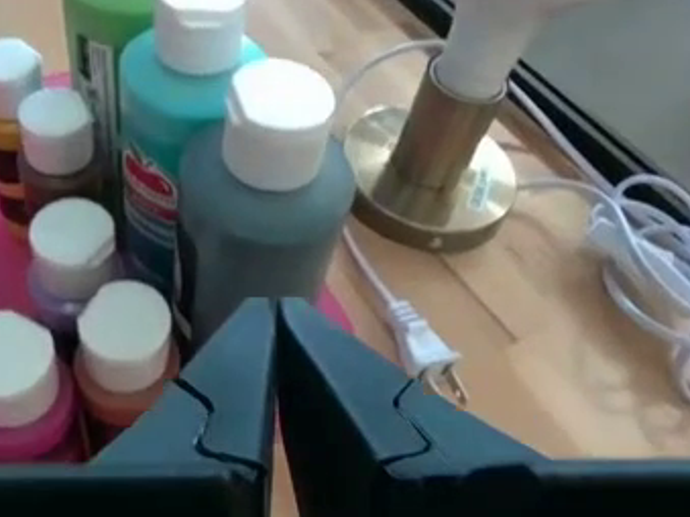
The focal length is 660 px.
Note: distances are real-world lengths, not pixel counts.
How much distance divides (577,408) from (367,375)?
0.273m

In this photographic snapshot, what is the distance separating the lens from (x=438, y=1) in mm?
494

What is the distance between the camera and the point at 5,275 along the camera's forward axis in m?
0.293

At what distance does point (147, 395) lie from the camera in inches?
7.72

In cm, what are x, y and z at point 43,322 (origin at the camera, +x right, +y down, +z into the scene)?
(-10.1, 2.2, 21.1)

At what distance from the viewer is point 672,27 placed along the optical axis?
236.8cm

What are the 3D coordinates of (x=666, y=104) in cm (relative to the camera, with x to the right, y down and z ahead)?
(91.3, -44.8, 207.5)

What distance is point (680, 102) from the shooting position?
2095 mm

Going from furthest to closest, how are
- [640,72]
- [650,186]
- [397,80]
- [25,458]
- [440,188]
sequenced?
[640,72], [397,80], [650,186], [440,188], [25,458]

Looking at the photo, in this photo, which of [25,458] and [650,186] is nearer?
[25,458]

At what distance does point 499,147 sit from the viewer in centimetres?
42.8

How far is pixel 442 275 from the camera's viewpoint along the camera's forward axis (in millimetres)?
355

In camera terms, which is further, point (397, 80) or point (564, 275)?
point (397, 80)

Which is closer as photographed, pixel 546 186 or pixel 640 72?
pixel 546 186

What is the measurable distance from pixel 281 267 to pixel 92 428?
86mm

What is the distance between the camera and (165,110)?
0.191m

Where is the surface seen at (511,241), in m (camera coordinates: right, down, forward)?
(0.088, -0.010, 0.381)

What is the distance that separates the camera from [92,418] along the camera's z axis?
7.90 inches

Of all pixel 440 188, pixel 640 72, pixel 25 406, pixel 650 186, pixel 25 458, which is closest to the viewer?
pixel 25 406

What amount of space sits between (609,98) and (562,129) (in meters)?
1.761

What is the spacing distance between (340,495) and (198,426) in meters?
0.019

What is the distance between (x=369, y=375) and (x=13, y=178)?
0.806 feet

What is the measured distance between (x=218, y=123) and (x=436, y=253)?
19.6 cm
